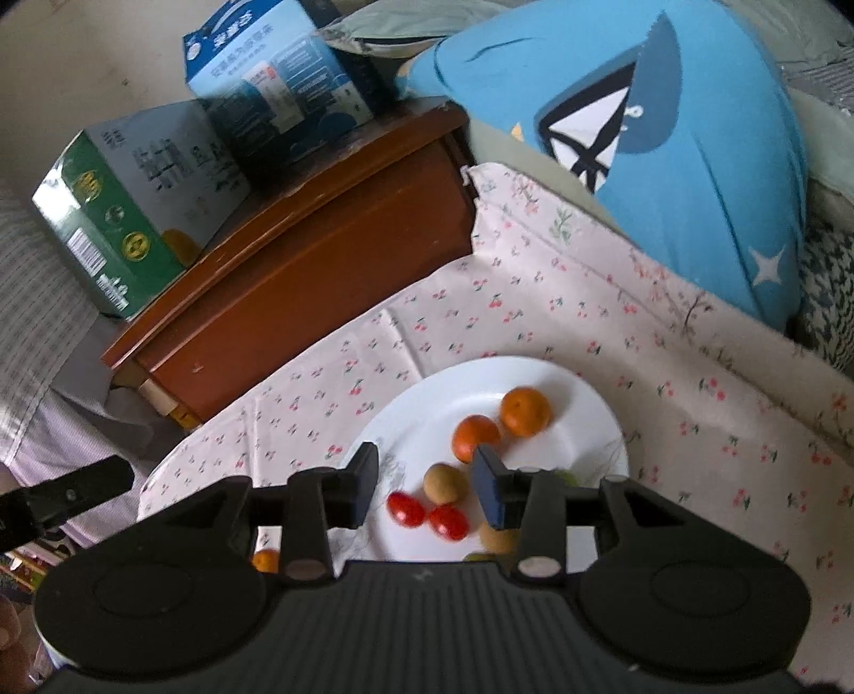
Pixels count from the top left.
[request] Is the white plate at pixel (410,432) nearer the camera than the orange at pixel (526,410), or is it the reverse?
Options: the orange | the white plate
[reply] the orange
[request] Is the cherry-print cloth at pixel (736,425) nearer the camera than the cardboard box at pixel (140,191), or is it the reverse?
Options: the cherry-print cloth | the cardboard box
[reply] the cherry-print cloth
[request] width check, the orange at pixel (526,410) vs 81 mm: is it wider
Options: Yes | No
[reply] No
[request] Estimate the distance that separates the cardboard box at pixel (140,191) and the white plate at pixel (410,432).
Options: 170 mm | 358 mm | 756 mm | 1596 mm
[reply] 358 mm
